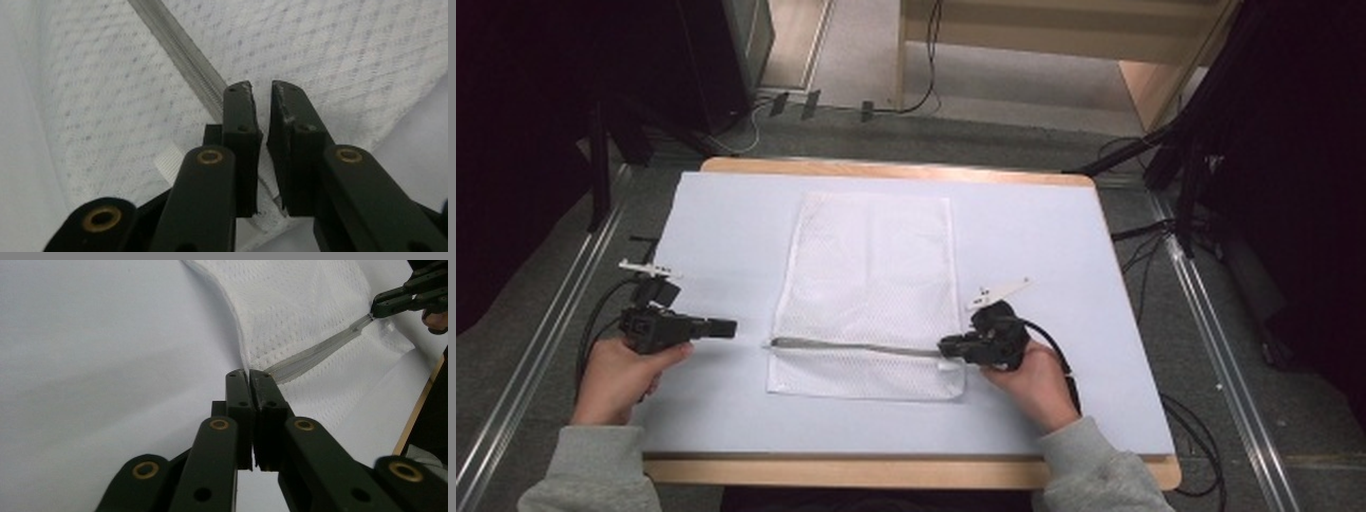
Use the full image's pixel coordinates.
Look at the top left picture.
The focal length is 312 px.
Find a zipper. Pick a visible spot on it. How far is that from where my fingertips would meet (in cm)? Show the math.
Where the fingertips would meet: pixel (267, 117), depth ≈ 11.2 cm
Zipper: pixel (147, 6), depth ≈ 13.2 cm
Forward = object depth - fingertip depth = 13.2 - 11.2 = 2.0 cm
Right of the fingertips ≈ -4.9 cm
Down from the fingertips ≈ -4.6 cm
Distance = √(forward² + right² + down²) = √(2.0² + (-4.9)² + (-4.6)²) = 7.0 cm
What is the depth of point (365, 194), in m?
0.055
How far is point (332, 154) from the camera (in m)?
0.066
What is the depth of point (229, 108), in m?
0.082
